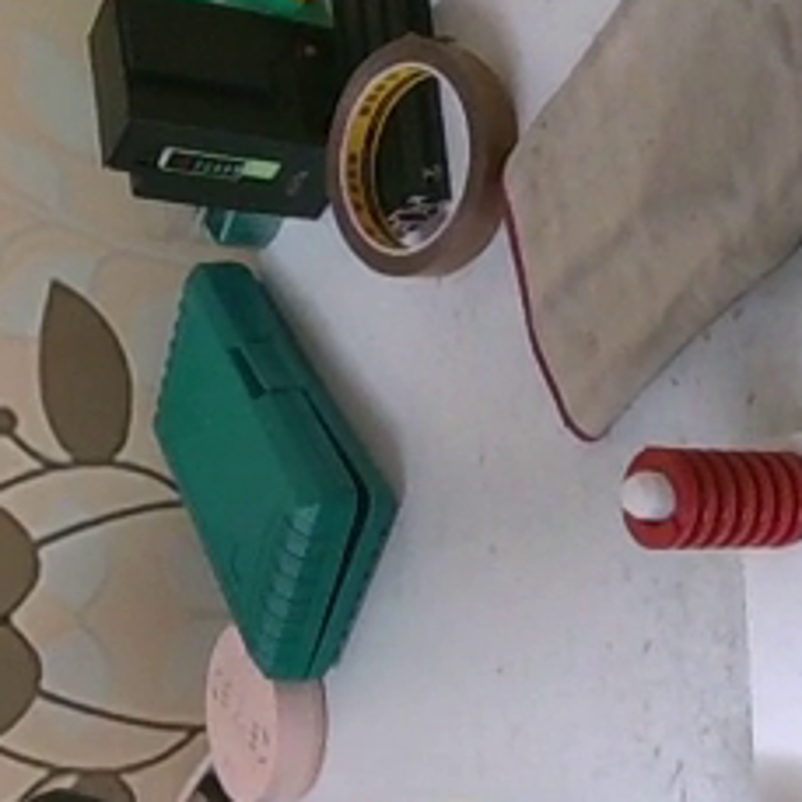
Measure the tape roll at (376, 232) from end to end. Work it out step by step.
Actual size ≈ 9.8 cm
Edge pixels: (400, 273), (439, 38)
Apparent size = √((439 − 400)² + (273 − 38)²) = 238 px
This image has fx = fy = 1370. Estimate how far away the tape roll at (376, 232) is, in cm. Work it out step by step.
Depth = focal length × actual size ÷ apparent size = 1370 × 9.8 ÷ 238 = 56.4 cm
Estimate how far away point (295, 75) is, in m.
0.67
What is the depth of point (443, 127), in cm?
59.1
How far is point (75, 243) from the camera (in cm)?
81.3
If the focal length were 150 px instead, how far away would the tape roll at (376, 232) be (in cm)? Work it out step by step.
Depth = focal length × actual size ÷ apparent size = 150 × 9.8 ÷ 238 = 6.2 cm
